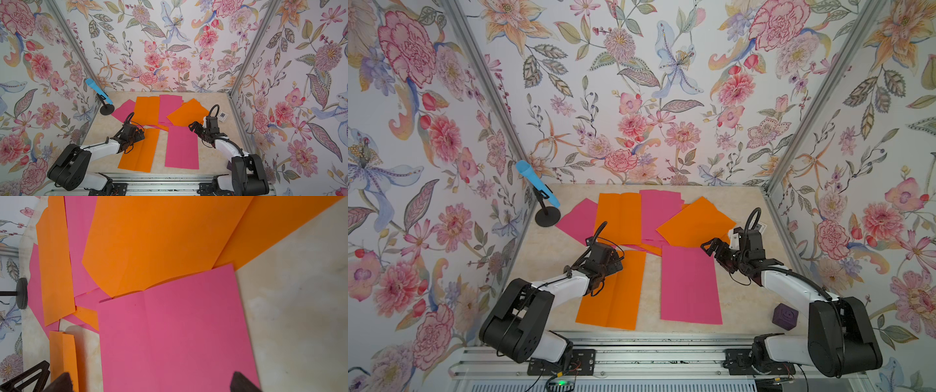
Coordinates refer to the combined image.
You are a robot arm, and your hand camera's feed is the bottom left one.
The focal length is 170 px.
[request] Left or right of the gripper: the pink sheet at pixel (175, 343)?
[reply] Right
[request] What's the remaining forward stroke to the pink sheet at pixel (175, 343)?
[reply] Approximately 7.4cm
